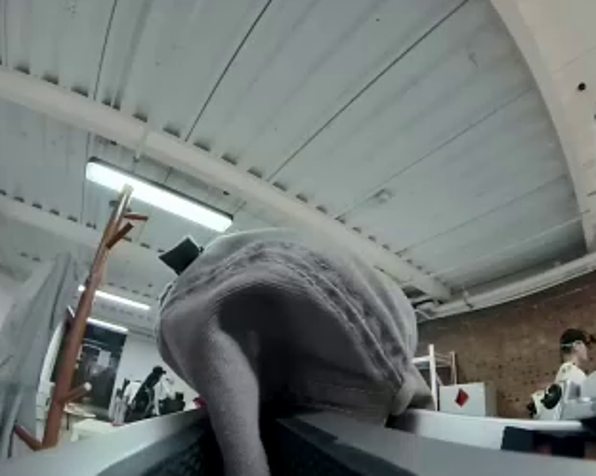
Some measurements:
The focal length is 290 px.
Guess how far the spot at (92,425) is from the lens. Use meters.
Roughly 1.92m.

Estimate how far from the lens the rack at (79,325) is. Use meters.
0.53m from the camera.

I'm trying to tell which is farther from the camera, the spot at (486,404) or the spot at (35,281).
The spot at (486,404) is more distant.

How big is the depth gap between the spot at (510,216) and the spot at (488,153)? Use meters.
Roughly 0.63m.

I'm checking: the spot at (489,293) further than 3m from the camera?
Yes

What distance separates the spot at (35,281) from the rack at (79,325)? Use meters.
That's roughly 0.14m.

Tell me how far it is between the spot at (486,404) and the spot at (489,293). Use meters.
roughly 1.45m

